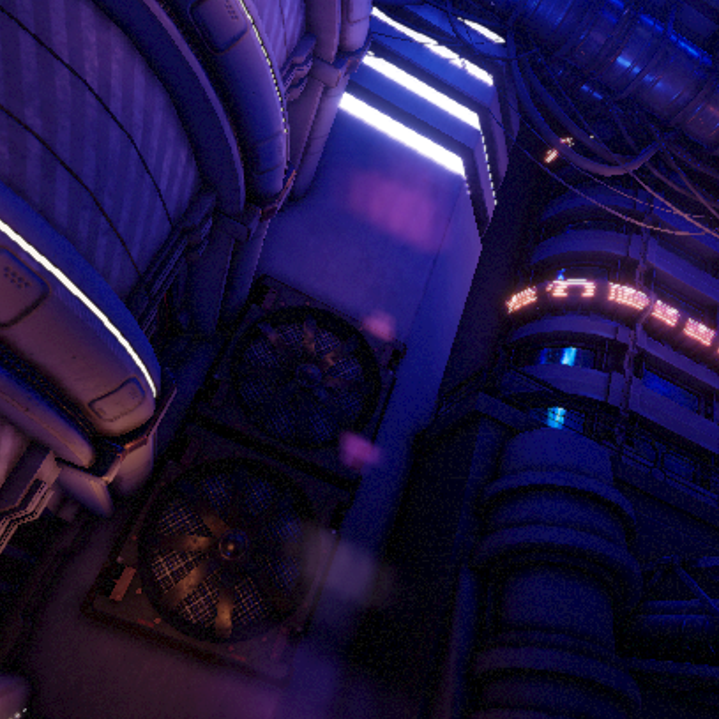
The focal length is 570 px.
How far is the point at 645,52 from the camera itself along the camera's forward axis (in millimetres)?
22677

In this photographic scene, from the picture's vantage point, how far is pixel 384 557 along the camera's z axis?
15.8m

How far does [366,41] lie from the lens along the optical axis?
497 inches

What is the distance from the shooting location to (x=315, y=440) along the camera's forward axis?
44.4 ft

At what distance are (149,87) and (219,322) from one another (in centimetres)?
701

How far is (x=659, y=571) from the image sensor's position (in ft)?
36.5

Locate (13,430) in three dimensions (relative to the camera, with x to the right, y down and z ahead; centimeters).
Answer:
(-406, 84, 670)

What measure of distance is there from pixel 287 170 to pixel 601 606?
9.88 meters

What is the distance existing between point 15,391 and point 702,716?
48.8 feet

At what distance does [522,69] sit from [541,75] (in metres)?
2.66

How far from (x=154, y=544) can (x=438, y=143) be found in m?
16.1

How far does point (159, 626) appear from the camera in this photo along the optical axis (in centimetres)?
1060

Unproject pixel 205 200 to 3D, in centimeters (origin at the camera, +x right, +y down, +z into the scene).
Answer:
(-246, -254, 924)

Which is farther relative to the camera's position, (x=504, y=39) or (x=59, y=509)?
(x=504, y=39)

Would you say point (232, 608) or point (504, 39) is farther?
point (504, 39)

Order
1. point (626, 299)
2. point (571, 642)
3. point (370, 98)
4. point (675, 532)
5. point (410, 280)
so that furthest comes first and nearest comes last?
point (626, 299) > point (370, 98) > point (410, 280) > point (675, 532) > point (571, 642)

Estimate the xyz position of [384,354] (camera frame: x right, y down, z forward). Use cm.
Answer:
(64, -11, 1450)

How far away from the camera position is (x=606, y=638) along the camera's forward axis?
32.3 feet

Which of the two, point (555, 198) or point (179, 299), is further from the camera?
point (555, 198)

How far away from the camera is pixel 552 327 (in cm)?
2390

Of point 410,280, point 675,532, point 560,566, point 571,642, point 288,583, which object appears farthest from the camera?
point 410,280

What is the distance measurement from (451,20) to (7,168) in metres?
20.7

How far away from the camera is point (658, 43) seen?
2260 centimetres
